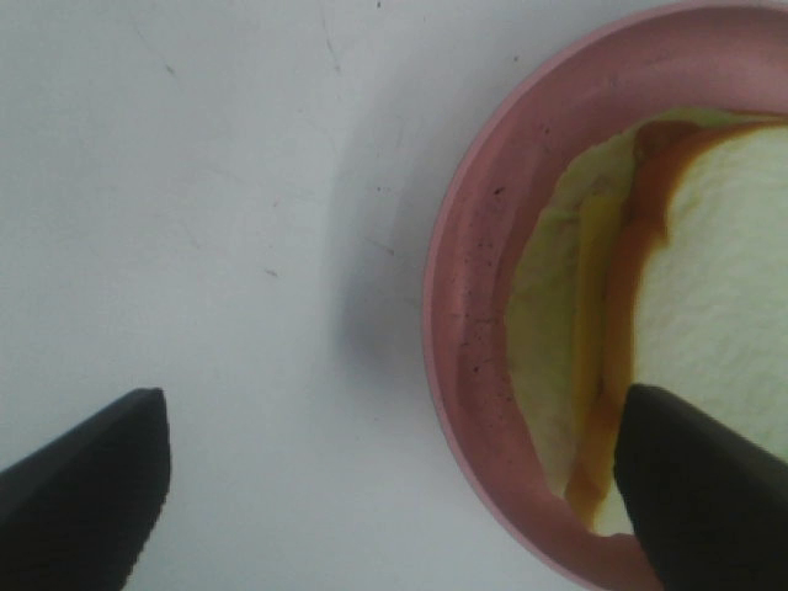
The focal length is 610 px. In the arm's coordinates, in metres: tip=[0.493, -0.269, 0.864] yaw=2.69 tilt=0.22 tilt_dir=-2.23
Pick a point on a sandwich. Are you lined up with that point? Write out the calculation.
Sandwich: pixel (727, 270)
Going straight down, the gripper lands at: (373, 309)
Error right in the picture ~ 0.104 m
Error up in the picture ~ 0.022 m
Picture right, in the arm's axes = (cos(yaw), sin(yaw)) = (cos(2.69), sin(2.69)) = (-0.900, 0.436)
Picture up, in the arm's axes = (-sin(yaw), cos(yaw)) = (-0.436, -0.900)
Move = error right * picture right + error up * picture up = 0.104 * (-0.900, 0.436) + 0.022 * (-0.436, -0.900) = (-0.103, 0.026) m
Goal = tip + move = (0.493, -0.269) + (-0.103, 0.026) = (0.390, -0.243) m
Distance to move = sqrt((-0.103)**2 + 0.026**2) = 0.106 m
Lined up (within 0.02 m)? 0.106 >= 0.02, so no
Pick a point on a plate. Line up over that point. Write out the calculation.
Plate: pixel (459, 320)
Going straight down, the gripper lands at: (373, 309)
Error right in the picture ~ 0.031 m
Error up in the picture ~ -0.002 m
Picture right, in the arm's axes = (cos(yaw), sin(yaw)) = (cos(2.69), sin(2.69)) = (-0.900, 0.436)
Picture up, in the arm's axes = (-sin(yaw), cos(yaw)) = (-0.436, -0.900)
Move = error right * picture right + error up * picture up = 0.031 * (-0.900, 0.436) + (-0.002) * (-0.436, -0.900) = (-0.027, 0.015) m
Goal = tip + move = (0.493, -0.269) + (-0.027, 0.015) = (0.466, -0.254) m
Distance to move = sqrt((-0.027)**2 + 0.015**2) = 0.031 m
Lined up before the move (within 0.02 m)? 0.031 >= 0.02, so no
